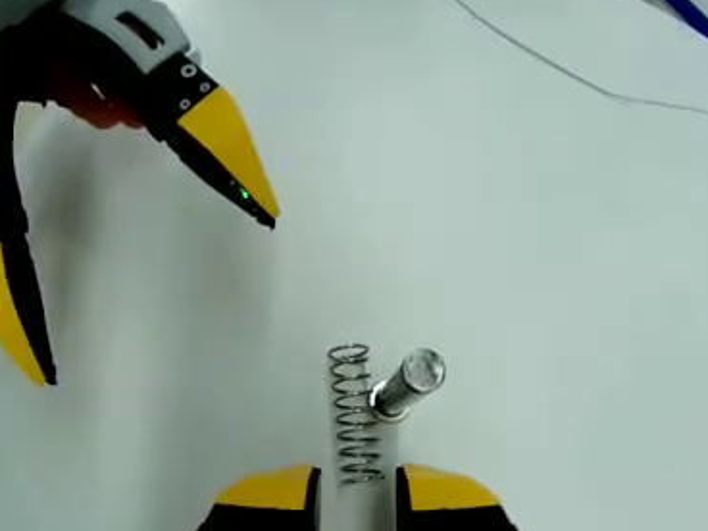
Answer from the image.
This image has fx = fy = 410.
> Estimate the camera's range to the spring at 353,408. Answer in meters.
The range from the camera to the spring at 353,408 is 0.14 m.
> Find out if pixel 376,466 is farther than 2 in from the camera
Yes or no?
yes
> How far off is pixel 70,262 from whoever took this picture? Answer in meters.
In this image, the depth of pixel 70,262 is roughly 0.16 m.
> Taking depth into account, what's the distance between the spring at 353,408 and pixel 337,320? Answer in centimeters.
The distance separating the spring at 353,408 and pixel 337,320 is roughly 4 cm.
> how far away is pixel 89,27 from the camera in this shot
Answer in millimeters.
Pixel 89,27 lies at roughly 103 mm from the camera.
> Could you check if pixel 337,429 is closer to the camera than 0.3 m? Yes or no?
yes
